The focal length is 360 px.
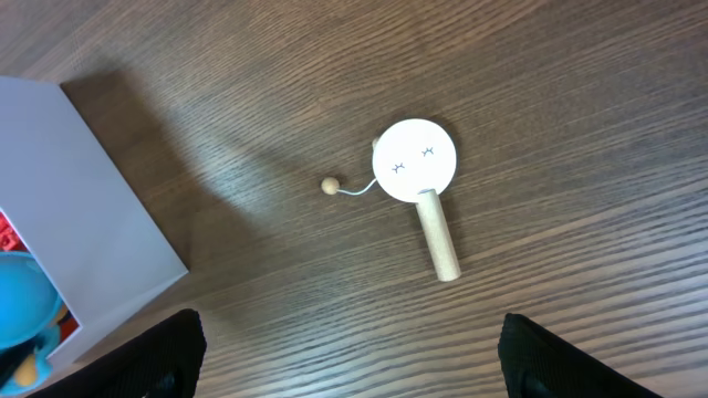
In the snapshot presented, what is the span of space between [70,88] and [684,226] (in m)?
0.440

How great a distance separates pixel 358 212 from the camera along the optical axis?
0.246 m

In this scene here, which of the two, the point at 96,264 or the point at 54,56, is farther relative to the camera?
the point at 54,56

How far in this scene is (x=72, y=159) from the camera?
259 millimetres

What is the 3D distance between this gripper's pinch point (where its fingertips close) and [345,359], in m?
0.193

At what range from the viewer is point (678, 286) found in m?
0.204

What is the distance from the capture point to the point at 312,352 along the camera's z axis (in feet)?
0.897

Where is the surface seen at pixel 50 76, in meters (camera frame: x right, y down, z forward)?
(-0.249, -0.101, 0.295)

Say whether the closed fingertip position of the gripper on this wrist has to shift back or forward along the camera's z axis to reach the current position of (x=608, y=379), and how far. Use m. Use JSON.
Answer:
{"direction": "back", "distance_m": 0.034}

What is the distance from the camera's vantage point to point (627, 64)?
19.3 cm

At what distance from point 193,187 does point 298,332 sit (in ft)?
0.452

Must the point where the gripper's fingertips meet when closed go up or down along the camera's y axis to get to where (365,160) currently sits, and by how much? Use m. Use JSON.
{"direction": "up", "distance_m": 0.059}

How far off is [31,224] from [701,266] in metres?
0.387

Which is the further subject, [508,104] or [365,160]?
[365,160]

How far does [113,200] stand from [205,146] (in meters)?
0.080

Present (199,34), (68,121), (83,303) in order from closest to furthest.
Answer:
1. (83,303)
2. (199,34)
3. (68,121)

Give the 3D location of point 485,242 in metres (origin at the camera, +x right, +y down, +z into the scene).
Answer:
(0.085, 0.029, 0.228)

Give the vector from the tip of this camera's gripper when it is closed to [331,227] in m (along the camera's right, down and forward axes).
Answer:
(-0.013, -0.014, 0.158)

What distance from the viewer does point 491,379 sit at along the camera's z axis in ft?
0.791

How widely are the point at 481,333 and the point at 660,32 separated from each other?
0.654 feet

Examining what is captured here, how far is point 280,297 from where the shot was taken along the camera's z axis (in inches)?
10.75

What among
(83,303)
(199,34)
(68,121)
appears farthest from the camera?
(68,121)

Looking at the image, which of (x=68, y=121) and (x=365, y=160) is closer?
(x=365, y=160)

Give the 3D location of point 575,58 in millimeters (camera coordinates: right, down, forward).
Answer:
(126, -78, 199)

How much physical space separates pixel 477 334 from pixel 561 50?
0.182 metres

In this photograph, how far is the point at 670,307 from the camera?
0.207m

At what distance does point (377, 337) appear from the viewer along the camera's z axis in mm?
258
